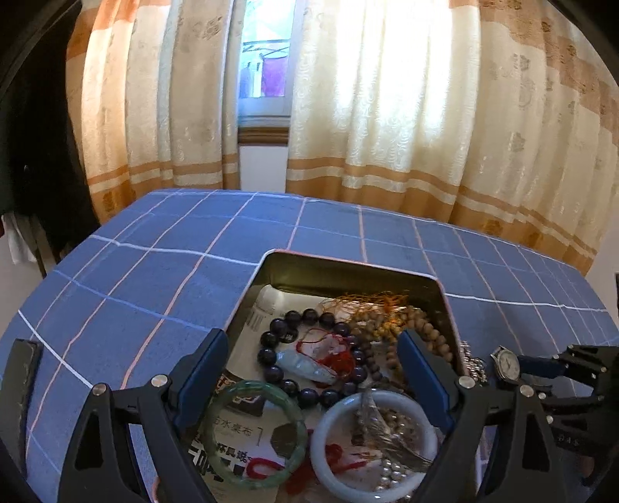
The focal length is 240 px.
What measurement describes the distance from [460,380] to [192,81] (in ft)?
2.478

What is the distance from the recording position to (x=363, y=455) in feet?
0.344

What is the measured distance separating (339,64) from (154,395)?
737 mm

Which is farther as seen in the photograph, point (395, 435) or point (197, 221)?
point (197, 221)

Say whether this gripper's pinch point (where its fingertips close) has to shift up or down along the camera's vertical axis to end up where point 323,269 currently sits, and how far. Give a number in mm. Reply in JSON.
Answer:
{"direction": "up", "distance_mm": 33}

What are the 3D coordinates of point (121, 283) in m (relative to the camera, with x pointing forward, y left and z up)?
(0.193, 0.202, -0.017)

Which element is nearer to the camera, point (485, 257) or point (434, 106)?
point (485, 257)

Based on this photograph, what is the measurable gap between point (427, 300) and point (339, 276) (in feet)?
0.248

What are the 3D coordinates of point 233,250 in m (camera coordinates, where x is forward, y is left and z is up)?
(0.252, 0.086, 0.018)

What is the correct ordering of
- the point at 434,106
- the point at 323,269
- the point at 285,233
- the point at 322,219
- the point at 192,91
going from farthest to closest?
the point at 434,106 > the point at 192,91 > the point at 322,219 > the point at 285,233 > the point at 323,269

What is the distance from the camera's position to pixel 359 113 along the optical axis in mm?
506

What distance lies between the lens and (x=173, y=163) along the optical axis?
0.572 meters

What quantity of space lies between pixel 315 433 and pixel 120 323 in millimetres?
183

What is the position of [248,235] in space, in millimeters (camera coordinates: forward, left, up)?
(280, 76, 39)

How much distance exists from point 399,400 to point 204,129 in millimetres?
702

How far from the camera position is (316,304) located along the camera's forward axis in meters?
0.195

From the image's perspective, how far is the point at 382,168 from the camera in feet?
2.029

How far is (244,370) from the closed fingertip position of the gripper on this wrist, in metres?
0.055

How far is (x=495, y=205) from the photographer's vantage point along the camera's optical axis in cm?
62.0

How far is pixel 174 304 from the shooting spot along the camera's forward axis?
0.604 ft

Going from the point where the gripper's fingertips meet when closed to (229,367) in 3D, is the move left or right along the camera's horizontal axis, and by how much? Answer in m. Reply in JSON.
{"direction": "left", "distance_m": 0.053}

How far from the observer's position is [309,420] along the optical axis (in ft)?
0.396

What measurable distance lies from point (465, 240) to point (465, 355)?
0.825ft

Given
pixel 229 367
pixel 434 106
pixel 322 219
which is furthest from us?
pixel 434 106

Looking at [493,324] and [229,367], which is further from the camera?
[493,324]

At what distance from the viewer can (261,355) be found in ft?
0.484

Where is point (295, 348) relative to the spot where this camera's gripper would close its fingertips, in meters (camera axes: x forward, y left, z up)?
(0.031, 0.011, -0.022)
